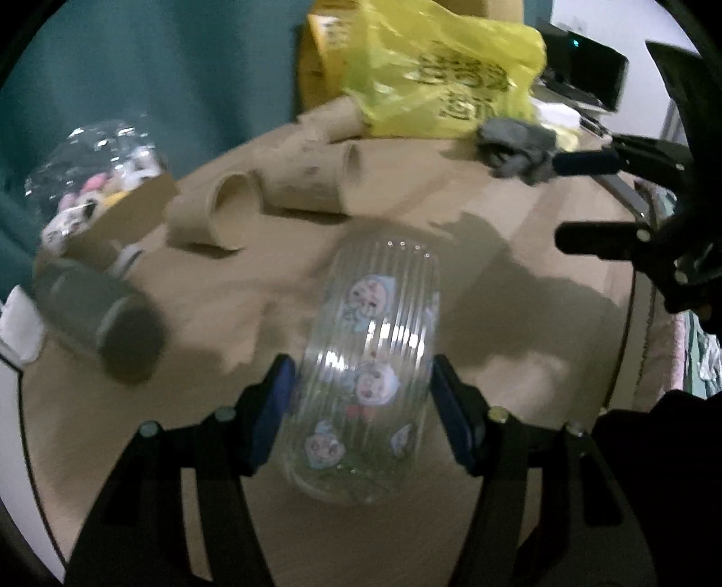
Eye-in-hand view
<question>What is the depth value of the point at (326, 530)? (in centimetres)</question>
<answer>11.1 centimetres.</answer>
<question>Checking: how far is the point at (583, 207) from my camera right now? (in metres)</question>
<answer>0.261 metres.</answer>
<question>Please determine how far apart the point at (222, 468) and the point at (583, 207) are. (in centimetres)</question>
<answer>41.5 centimetres.</answer>
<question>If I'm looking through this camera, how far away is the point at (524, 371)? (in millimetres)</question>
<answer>159 millimetres.</answer>
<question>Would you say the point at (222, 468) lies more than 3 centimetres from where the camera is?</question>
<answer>Yep.</answer>
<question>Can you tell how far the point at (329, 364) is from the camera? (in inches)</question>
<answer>3.7 inches.</answer>
